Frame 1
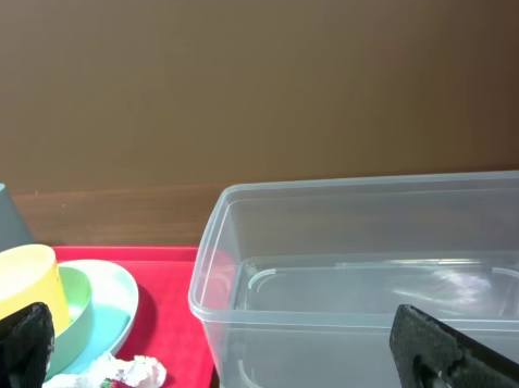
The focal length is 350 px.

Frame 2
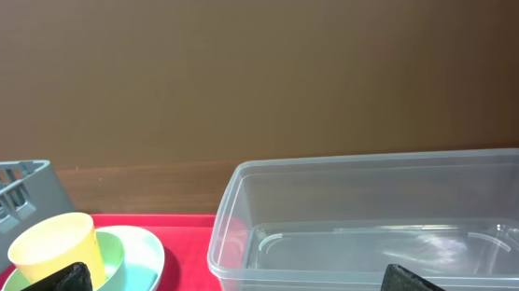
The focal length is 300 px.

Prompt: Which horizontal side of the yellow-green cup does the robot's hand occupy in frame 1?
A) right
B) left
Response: A)

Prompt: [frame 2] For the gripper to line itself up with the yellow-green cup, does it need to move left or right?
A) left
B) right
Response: A)

